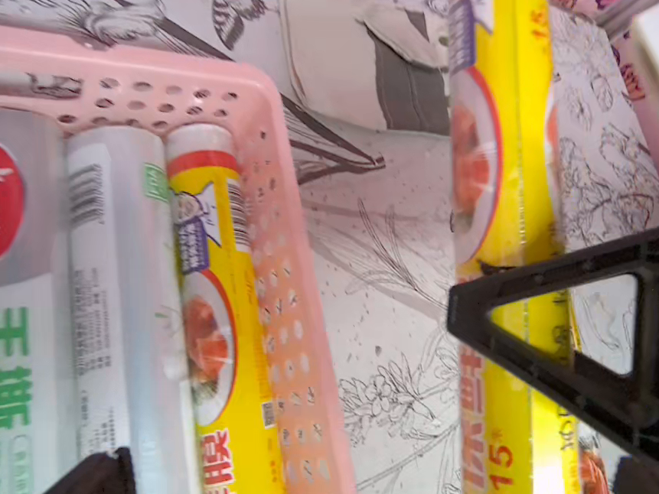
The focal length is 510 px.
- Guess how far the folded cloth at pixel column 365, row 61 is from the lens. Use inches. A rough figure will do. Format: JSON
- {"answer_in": 17}
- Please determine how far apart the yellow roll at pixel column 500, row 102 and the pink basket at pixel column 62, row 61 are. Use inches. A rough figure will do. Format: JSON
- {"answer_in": 7}
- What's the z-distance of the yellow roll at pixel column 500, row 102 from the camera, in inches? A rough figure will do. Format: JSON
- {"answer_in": 7}
